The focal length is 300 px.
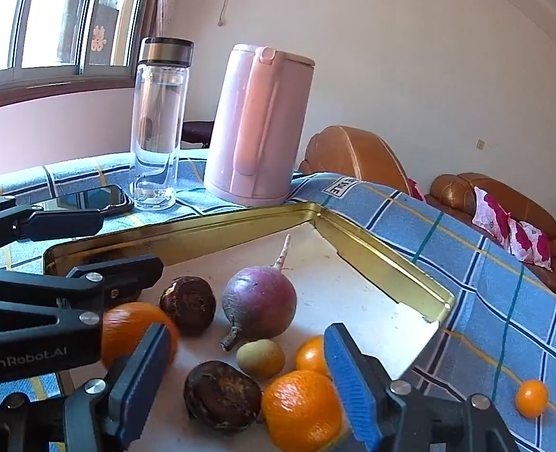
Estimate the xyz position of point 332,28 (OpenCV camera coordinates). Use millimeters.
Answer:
(480, -1603, 1976)

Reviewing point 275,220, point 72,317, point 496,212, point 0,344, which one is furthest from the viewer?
point 496,212

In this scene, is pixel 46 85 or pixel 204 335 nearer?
pixel 204 335

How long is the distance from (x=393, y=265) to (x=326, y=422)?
0.194m

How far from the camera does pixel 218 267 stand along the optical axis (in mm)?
258

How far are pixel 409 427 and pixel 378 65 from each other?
8.481 feet

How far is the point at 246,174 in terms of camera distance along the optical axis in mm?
365

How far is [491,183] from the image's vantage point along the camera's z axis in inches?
86.75

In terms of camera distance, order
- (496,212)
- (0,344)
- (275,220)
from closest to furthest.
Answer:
(0,344) → (275,220) → (496,212)

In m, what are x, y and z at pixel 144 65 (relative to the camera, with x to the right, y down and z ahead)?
(-0.146, -0.188, 0.277)

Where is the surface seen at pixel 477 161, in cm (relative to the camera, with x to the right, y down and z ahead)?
(193.8, -65.2, 232.7)

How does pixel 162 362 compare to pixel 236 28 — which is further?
pixel 236 28

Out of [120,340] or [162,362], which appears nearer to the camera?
[162,362]

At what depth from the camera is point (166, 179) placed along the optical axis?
346 millimetres

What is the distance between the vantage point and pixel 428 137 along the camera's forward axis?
2.298 m

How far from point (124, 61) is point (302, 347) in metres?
2.241

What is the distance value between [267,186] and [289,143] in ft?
0.228

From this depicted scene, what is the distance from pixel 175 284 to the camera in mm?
183

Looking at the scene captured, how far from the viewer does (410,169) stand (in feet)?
7.982

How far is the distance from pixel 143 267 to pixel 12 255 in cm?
20.2

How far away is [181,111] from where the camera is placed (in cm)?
32.4

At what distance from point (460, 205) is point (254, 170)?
7.580ft

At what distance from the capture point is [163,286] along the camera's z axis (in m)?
0.219
